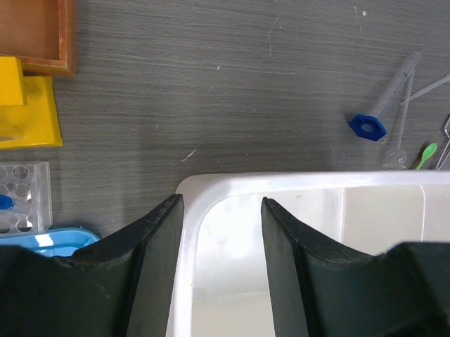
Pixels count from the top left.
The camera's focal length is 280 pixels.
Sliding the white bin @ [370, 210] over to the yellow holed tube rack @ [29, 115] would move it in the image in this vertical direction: up.
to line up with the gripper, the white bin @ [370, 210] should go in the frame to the left.
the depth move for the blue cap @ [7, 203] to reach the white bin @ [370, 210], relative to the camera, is farther
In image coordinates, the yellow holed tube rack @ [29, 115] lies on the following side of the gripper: left.
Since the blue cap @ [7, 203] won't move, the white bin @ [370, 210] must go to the left in the image to meet it.
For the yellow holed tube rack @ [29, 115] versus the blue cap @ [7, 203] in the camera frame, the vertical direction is up.
